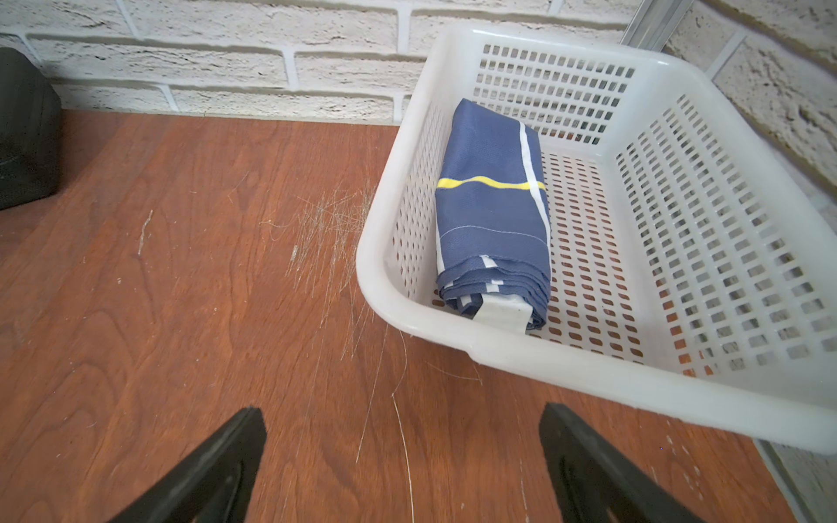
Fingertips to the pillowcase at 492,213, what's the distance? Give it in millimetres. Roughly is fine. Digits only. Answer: 176
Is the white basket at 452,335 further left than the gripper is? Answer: nope
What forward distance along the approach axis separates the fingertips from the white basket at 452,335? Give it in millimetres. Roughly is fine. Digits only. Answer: 37
